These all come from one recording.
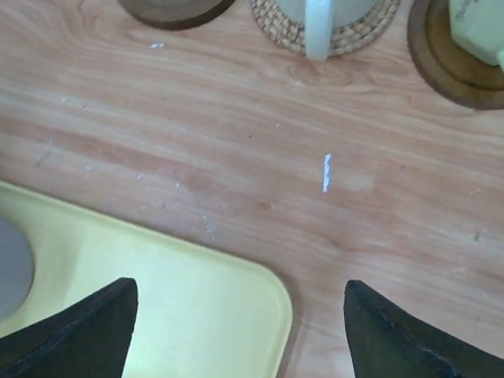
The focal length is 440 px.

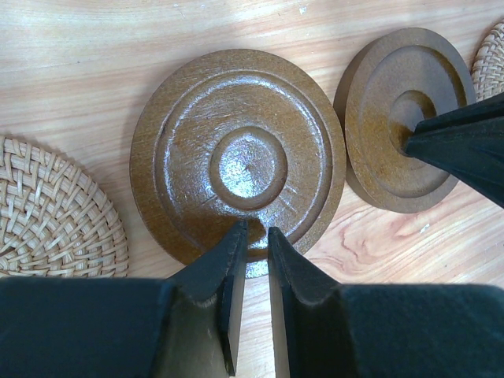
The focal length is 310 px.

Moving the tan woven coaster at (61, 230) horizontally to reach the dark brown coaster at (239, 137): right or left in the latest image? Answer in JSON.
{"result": "right"}
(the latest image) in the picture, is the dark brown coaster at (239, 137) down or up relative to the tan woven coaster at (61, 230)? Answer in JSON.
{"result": "up"}
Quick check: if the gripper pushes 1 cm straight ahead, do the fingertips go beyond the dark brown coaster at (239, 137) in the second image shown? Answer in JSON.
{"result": false}
